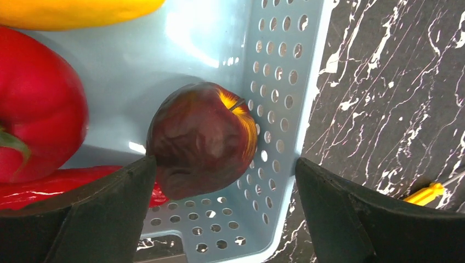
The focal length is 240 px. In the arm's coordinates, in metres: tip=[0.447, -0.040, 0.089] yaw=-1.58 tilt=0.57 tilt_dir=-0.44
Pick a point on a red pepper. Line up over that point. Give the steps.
Red pepper: pixel (44, 114)
Going straight down, the gripper lands at: (224, 161)
Gap right in the image ≈ -0.093 m
Gap up in the image ≈ 0.037 m
Image right, in the arm's axes = (cos(yaw), sin(yaw)) = (cos(-1.58), sin(-1.58)) = (-0.009, -1.000)
Image up, in the arm's axes = (-sin(yaw), cos(yaw)) = (1.000, -0.009)
Move = gap right × image right + gap up × image up = -0.093 × (-0.009, -1.000) + 0.037 × (1.000, -0.009) = (0.038, 0.093) m
Target = tip + move = (0.447, -0.040) + (0.038, 0.093) = (0.485, 0.053) m
Length of the move = √(0.038² + 0.093²) = 0.100 m
Lined up to begin with (within 0.02 m)? 0.100 ≥ 0.02, so no
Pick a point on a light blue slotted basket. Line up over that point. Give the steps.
Light blue slotted basket: pixel (194, 43)
Going straight down, the gripper lands at: (224, 161)
Gap right in the image ≈ -0.007 m
Gap up in the image ≈ 0.071 m
Image right, in the arm's axes = (cos(yaw), sin(yaw)) = (cos(-1.58), sin(-1.58)) = (-0.009, -1.000)
Image up, in the arm's axes = (-sin(yaw), cos(yaw)) = (1.000, -0.009)
Move = gap right × image right + gap up × image up = -0.007 × (-0.009, -1.000) + 0.071 × (1.000, -0.009) = (0.071, 0.006) m
Target = tip + move = (0.447, -0.040) + (0.071, 0.006) = (0.518, -0.034) m
Length of the move = √(0.071² + 0.006²) = 0.071 m
Lined up to begin with (within 0.02 m)? 0.071 ≥ 0.02, so no
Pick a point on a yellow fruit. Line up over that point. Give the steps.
Yellow fruit: pixel (33, 15)
Going straight down, the gripper lands at: (224, 161)
Gap right in the image ≈ -0.091 m
Gap up in the image ≈ 0.084 m
Image right, in the arm's axes = (cos(yaw), sin(yaw)) = (cos(-1.58), sin(-1.58)) = (-0.009, -1.000)
Image up, in the arm's axes = (-sin(yaw), cos(yaw)) = (1.000, -0.009)
Move = gap right × image right + gap up × image up = -0.091 × (-0.009, -1.000) + 0.084 × (1.000, -0.009) = (0.085, 0.090) m
Target = tip + move = (0.447, -0.040) + (0.085, 0.090) = (0.532, 0.050) m
Length of the move = √(0.085² + 0.090²) = 0.124 m
Lined up to begin with (within 0.02 m)? 0.124 ≥ 0.02, so no
